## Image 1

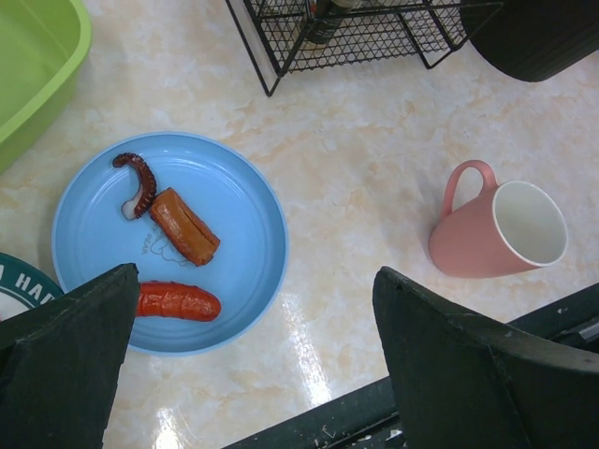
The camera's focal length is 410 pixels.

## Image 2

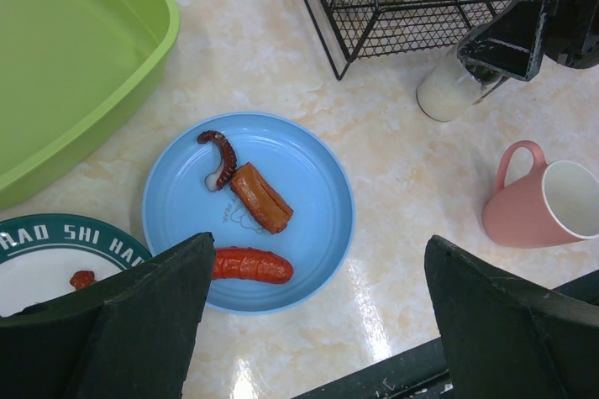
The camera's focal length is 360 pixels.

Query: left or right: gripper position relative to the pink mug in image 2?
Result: left
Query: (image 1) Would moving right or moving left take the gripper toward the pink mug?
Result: right
